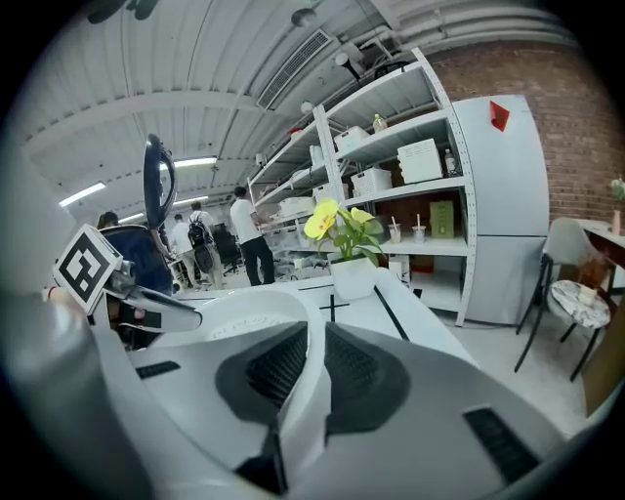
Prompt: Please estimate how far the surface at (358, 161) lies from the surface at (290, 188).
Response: 975 mm.

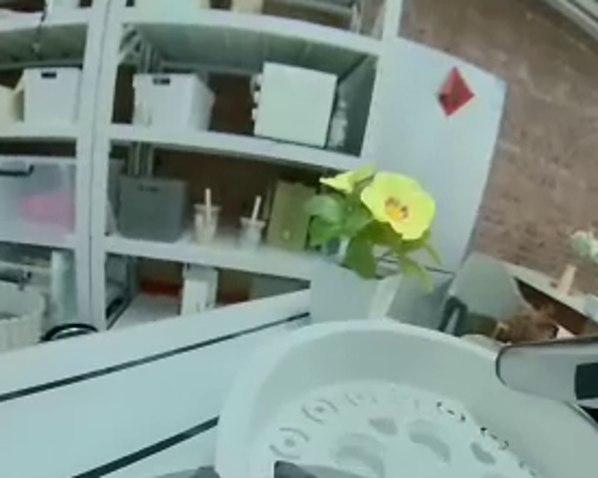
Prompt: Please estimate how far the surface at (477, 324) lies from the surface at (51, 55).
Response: 2265 mm.

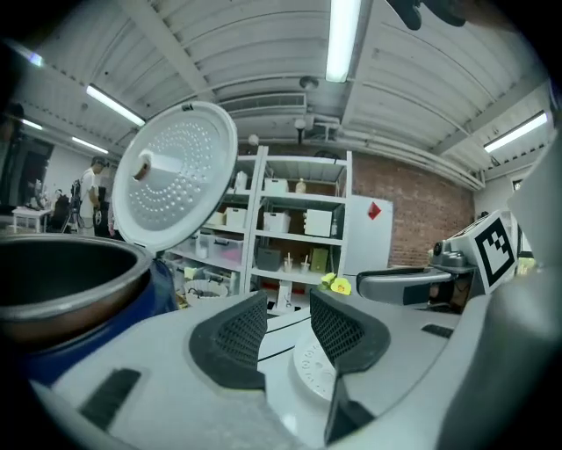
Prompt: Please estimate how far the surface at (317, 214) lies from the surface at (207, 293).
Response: 1426 mm.

